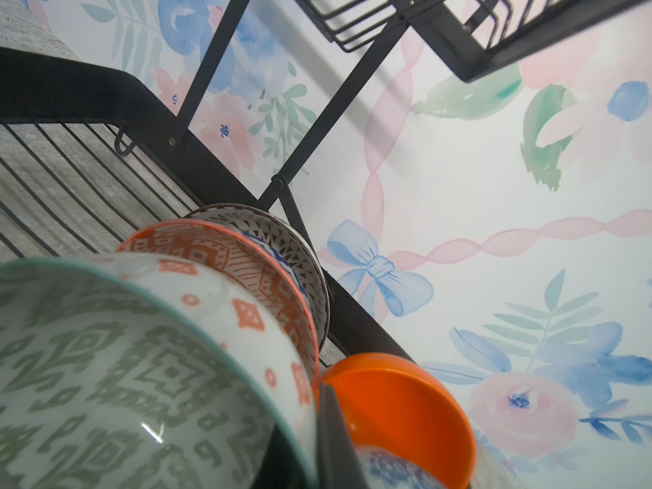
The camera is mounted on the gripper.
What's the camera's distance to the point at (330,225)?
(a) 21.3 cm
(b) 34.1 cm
b
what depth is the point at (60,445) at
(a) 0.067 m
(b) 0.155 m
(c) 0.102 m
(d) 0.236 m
c
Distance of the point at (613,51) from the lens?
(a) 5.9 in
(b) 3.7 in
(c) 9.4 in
c
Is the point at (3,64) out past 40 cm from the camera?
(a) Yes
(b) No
b
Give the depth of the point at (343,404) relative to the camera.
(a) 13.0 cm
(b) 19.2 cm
b
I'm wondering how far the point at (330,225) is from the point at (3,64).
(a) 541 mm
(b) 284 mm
b
